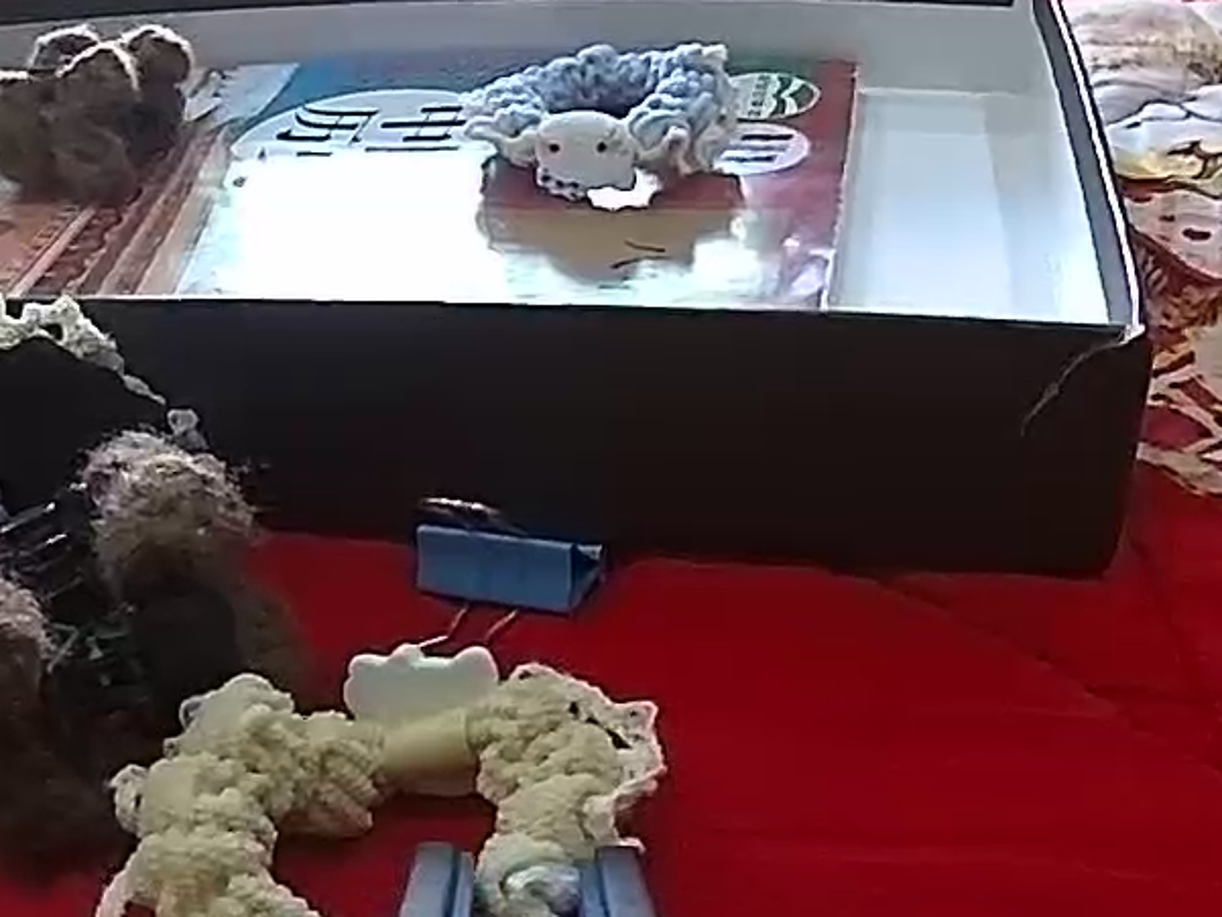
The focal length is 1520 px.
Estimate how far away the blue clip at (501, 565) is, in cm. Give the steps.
True size ≈ 2.8 cm
Edges: (415, 538), (591, 595)
Size in pixels = √((591 − 415)² + (595 − 538)²) = 185 px
Depth = focal length × true size / size in pixels = 1520 × 2.8 / 185 = 23.0 cm
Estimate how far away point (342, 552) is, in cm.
23.7
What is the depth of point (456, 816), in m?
0.17
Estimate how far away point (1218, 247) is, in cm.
29.7
